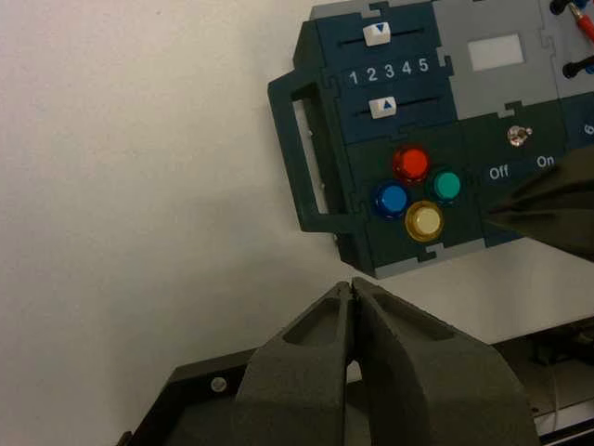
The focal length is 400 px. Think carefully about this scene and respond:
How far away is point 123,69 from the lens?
1.220 feet

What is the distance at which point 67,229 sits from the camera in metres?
0.369

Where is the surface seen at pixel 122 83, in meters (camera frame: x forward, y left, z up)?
(0.372, 0.156, 0.126)

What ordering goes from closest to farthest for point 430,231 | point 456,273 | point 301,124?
point 430,231 < point 301,124 < point 456,273

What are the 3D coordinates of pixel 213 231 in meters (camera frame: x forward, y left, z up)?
(0.383, 0.077, -0.008)

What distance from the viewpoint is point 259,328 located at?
39.0 centimetres

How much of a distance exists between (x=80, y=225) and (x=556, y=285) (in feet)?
1.601

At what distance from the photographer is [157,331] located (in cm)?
38.0

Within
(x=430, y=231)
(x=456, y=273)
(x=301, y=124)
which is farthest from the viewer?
(x=456, y=273)

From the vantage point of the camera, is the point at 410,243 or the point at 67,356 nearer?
the point at 410,243

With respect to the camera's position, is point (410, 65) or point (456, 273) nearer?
point (410, 65)

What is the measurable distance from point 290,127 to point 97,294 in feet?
0.761

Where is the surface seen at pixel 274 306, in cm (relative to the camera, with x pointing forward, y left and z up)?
(39.1, 2.1, -8.0)

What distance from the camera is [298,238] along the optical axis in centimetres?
39.2

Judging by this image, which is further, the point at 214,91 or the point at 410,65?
the point at 214,91

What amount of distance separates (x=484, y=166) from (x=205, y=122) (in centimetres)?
25.1

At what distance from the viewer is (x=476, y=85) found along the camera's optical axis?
1.058 feet

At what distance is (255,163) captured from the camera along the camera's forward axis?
1.267 ft

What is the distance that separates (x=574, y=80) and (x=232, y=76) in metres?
0.308

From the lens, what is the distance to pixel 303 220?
0.307 m

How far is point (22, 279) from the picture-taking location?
366 mm

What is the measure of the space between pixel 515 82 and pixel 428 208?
137 millimetres
